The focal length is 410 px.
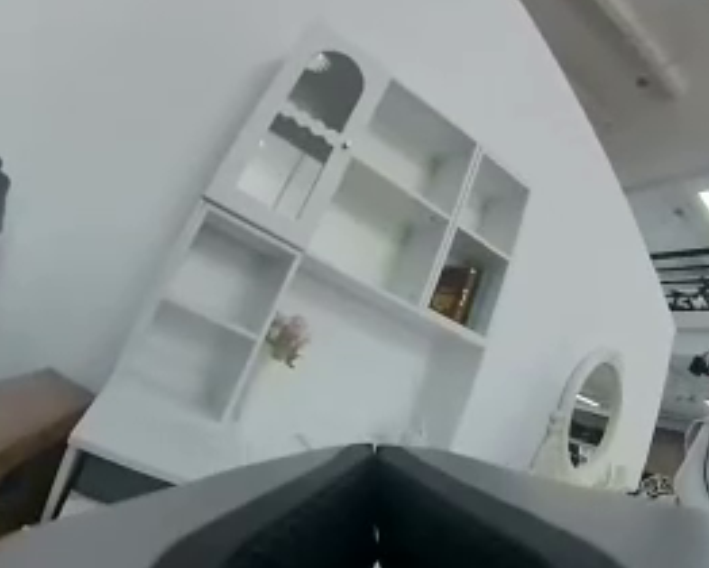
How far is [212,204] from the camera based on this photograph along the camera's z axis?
3.224 ft

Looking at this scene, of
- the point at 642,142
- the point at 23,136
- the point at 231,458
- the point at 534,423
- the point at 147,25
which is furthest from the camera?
the point at 642,142

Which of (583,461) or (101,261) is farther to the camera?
(583,461)

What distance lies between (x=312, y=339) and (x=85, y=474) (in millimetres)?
759

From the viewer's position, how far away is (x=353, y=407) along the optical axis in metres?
1.399

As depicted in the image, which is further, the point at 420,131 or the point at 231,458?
the point at 420,131

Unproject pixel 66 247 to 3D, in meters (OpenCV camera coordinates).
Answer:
(-0.827, -0.092, 1.042)

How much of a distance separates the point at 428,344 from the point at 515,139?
1069 millimetres

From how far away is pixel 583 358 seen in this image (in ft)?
6.377

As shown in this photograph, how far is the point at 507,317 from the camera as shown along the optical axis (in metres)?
1.708

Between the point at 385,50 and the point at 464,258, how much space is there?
2.956ft

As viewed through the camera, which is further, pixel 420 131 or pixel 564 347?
pixel 564 347

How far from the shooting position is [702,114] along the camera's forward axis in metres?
4.432

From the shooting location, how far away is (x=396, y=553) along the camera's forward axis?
100mm

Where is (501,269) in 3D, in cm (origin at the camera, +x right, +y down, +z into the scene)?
(52.4, -4.9, 140.0)

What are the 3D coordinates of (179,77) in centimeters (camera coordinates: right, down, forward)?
(-57.2, -66.1, 117.5)

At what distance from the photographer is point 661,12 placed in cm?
399.1

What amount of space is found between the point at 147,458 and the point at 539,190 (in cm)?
189.3

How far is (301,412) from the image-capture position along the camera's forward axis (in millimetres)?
1316

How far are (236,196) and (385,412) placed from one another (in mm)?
920

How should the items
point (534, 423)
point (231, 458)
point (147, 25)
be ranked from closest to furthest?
point (231, 458)
point (147, 25)
point (534, 423)

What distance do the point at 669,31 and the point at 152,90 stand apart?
21.440 ft

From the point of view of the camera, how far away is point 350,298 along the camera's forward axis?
1.405 m
